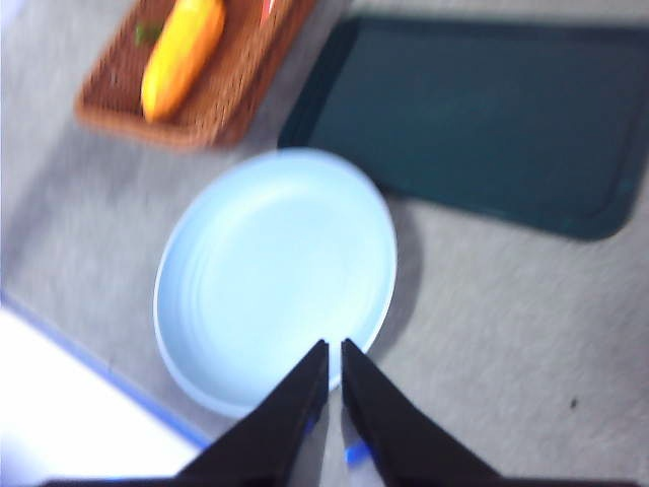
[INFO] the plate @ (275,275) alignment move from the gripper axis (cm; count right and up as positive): -4.5, -8.0
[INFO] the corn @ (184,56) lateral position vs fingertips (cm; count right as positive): -14.3
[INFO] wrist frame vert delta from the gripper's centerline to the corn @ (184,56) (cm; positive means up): 7.9
